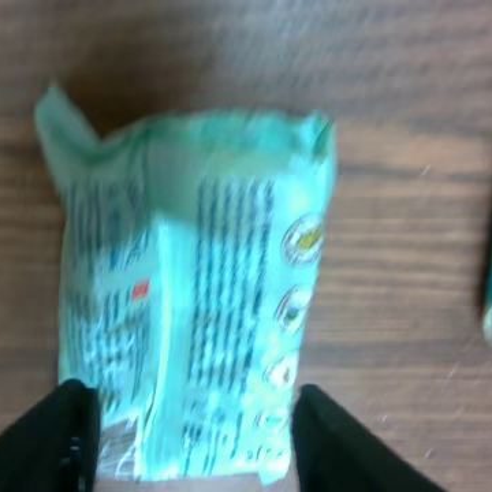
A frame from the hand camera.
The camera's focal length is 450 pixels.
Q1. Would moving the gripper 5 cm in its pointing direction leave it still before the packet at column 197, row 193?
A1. No.

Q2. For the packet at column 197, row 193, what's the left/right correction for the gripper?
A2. Right by 0.2 cm.

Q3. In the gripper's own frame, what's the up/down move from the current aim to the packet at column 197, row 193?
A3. Up by 3.9 cm.

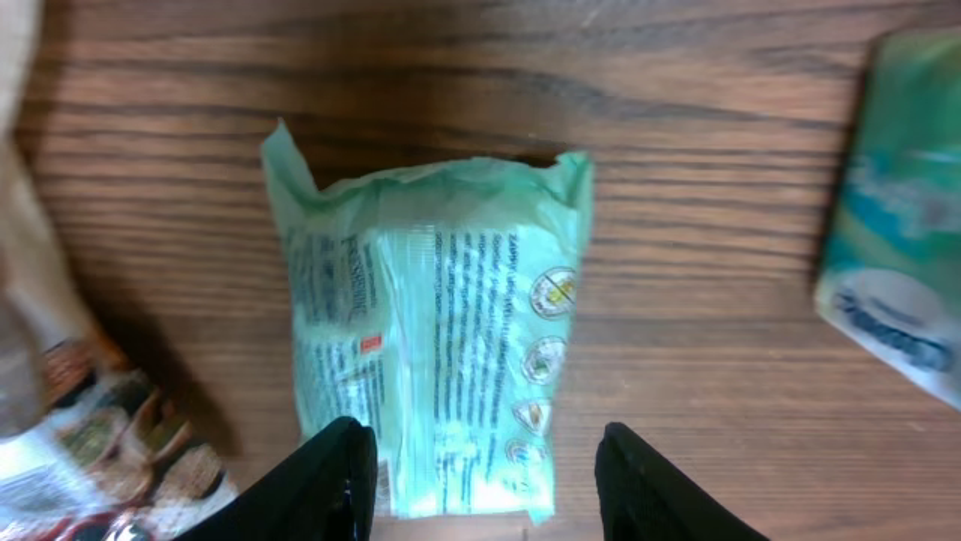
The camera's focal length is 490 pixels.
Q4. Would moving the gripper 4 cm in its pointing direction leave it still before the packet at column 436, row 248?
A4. No.

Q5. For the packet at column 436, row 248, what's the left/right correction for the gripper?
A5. Left by 0.9 cm.

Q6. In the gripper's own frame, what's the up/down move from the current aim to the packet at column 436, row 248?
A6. Up by 3.2 cm.

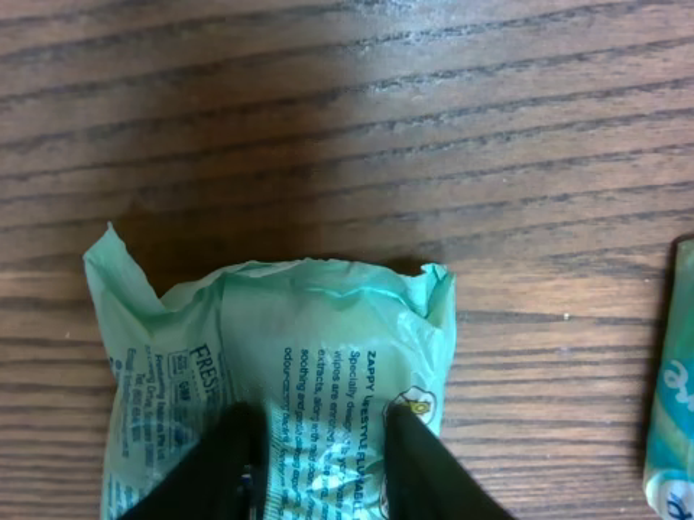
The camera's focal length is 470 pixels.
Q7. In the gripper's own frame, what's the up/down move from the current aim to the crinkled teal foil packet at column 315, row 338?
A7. Up by 2.0 cm.

